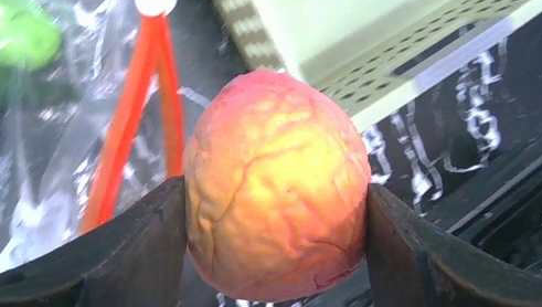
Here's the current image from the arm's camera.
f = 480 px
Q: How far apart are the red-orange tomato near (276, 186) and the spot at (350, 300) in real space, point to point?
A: 11.1 inches
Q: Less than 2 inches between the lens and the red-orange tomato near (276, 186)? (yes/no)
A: no
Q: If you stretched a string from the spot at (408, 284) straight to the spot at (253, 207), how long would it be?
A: 1.7 inches
